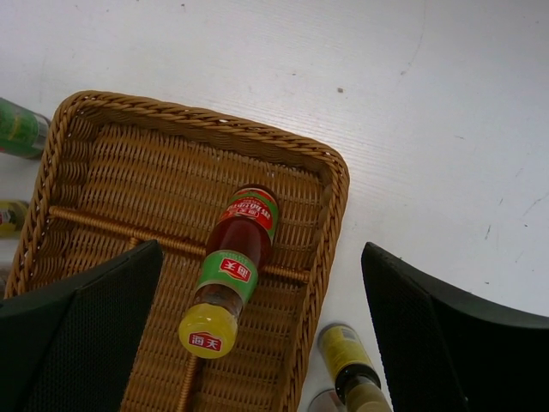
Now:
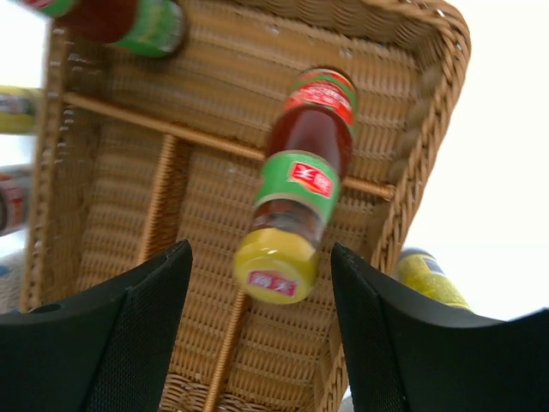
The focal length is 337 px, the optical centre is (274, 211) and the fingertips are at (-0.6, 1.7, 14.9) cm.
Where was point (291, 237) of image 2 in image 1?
[218, 309]
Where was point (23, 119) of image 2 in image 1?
[7, 227]
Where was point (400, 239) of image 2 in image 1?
[316, 314]
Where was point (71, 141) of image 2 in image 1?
[48, 244]
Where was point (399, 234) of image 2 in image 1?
[315, 309]
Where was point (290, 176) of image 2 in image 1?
[220, 268]
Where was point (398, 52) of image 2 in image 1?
[307, 173]
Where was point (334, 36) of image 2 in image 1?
[262, 162]
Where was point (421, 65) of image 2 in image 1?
[324, 182]
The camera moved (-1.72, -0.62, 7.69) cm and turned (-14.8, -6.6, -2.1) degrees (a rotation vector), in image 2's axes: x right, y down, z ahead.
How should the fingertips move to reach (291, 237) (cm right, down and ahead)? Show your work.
Same point in image 1: (218, 309)
Lens distortion: small
With the camera's turn undone = (218, 309) rotated by (14.8, 6.6, 2.1) degrees = (257, 217)
Disparity in x = 257 - 291 = -34 px
Pixels from centre = 257 - 274 = -17 px
Depth = (focal length · move right - pixels from centre · move ahead) / disparity = (337 · (-1.72) - (-17) · 7.69) / (-34) = (-579.64 - (-130.73)) / (-34) = -448.91 / (-34) = 13.2 cm
Right of the camera = (x - centre x) · depth / focal length = (291 - 274) · 13.2 / 337 = 0.7 cm
Down from the camera = (y - centre y) · depth / focal length = (237 - 211) · 13.2 / 337 = 1.0 cm
From the fingertips = (right, down, depth) - fingertips = (0.7, 1.0, 13.2) - (-0.6, 1.7, 14.9) = (1.3, -0.7, -1.7) cm
Between the fingers? maybe
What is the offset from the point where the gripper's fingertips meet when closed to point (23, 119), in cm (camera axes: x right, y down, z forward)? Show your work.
Same point in image 1: (7, 227)
Lens distortion: small
With the camera's turn undone = (7, 227) rotated by (14.8, 6.6, 2.1) degrees = (61, 132)
Disparity in x = 61 - 23 = 38 px
Pixels from centre = 61 - 274 = -213 px
Depth = (focal length · move right - pixels from centre · move ahead) / disparity = (337 · (-1.72) - (-213) · 7.69) / 38 = (-579.64 - (-1637.97)) / 38 = 1058.33 / 38 = 27.9 cm
Right of the camera ≈ -21.1 cm
Down from the camera ≈ -7.7 cm
From the fingertips = (right, down, depth) - fingertips = (-21.1, -7.7, 27.9) - (-0.6, 1.7, 14.9) = (-20.5, -9.4, 13.0) cm
Between the fingers? no
